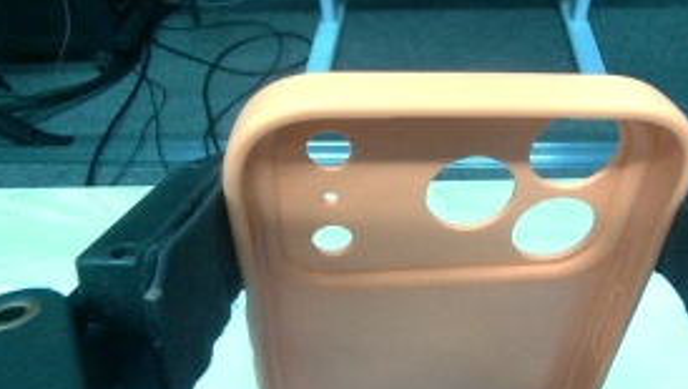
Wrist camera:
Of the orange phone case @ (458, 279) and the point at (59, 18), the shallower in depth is the orange phone case @ (458, 279).
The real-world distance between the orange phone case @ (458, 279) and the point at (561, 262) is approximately 0.02 metres.
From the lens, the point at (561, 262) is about 0.09 metres away.
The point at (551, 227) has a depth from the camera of 0.34 metres.
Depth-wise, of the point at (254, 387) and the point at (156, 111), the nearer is the point at (254, 387).
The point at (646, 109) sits 0.07 metres from the camera.
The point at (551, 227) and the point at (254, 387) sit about 0.20 metres from each other.
